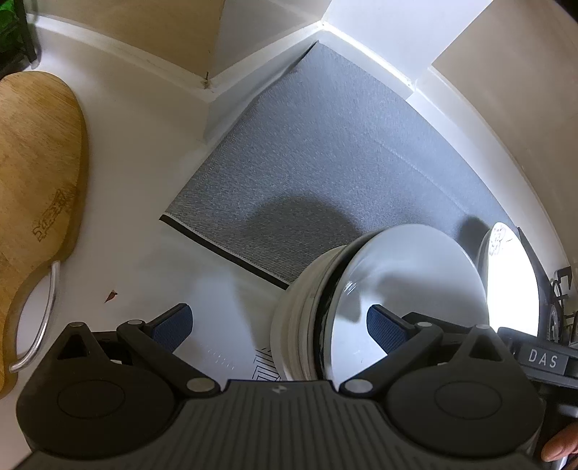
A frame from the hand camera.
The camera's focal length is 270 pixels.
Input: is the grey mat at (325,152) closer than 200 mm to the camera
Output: No
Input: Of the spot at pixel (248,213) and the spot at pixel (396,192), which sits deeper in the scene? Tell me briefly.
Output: The farther one is the spot at pixel (396,192).
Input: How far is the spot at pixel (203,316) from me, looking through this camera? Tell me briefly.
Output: Approximately 170 mm.
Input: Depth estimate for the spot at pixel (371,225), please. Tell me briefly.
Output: Depth: 238 mm.
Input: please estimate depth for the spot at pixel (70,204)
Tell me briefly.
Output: It's roughly 143 mm from the lens.
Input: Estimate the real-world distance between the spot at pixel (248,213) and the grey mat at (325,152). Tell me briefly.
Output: approx 103 mm
